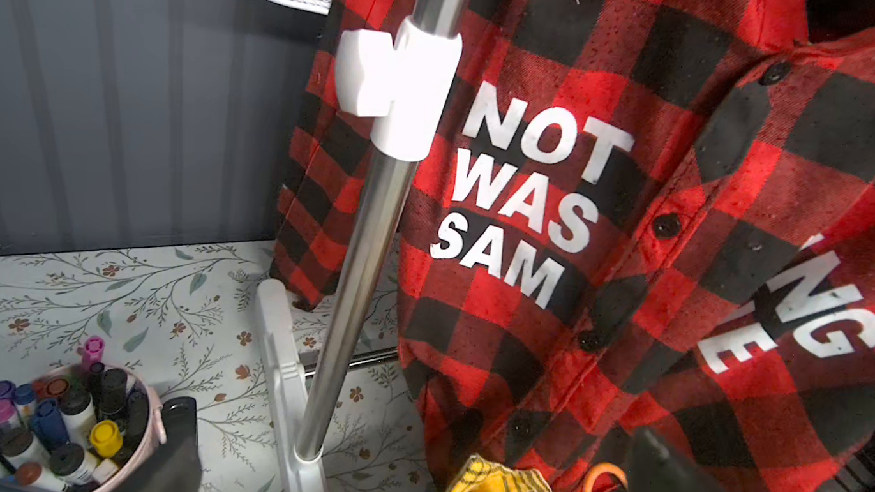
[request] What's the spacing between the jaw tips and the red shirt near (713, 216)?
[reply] About 0.206 m.
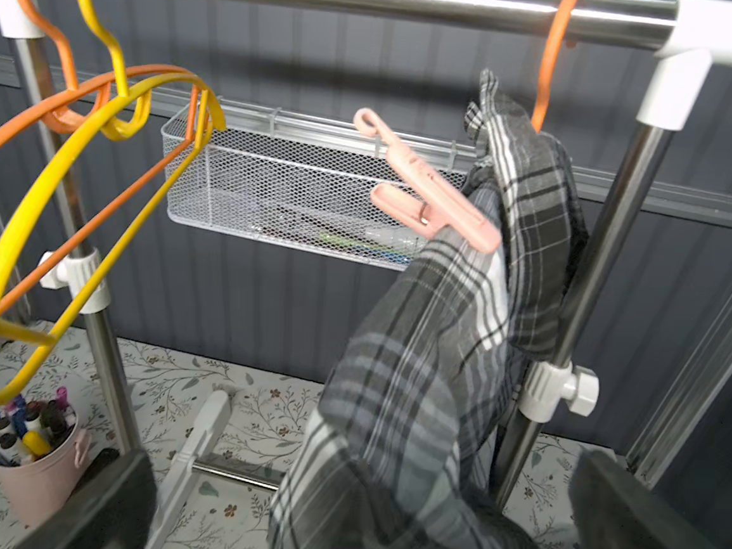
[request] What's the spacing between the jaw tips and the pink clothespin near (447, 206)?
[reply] About 0.106 m.
